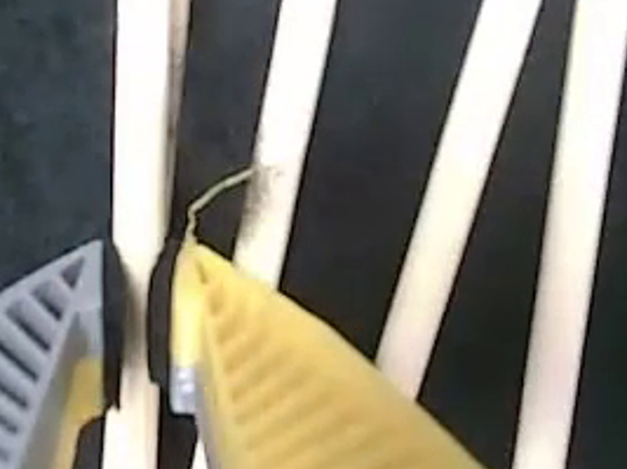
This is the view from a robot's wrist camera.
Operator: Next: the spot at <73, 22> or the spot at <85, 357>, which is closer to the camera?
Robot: spot at <85, 357>
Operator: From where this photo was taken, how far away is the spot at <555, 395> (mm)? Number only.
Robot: 152
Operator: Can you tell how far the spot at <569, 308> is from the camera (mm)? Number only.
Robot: 147
